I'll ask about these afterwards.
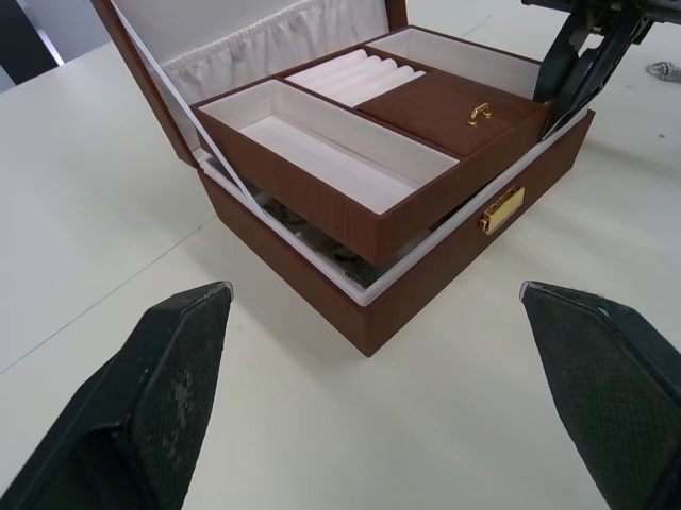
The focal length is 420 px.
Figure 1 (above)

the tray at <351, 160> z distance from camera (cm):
24
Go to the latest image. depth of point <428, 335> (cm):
25
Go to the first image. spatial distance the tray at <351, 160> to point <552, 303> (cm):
17
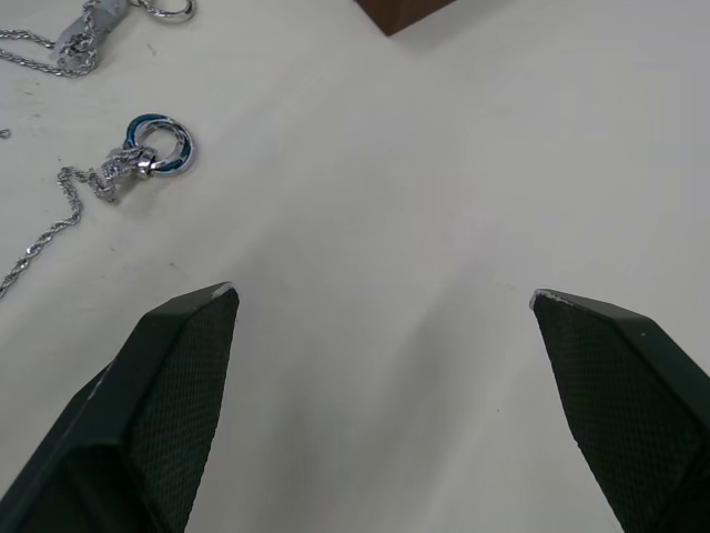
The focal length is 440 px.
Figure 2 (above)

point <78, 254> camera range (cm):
13
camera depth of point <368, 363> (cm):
14
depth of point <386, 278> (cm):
15
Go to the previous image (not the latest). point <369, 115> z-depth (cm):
25
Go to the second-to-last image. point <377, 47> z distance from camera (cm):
33
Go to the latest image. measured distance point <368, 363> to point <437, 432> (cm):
3
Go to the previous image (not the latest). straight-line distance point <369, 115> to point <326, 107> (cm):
3
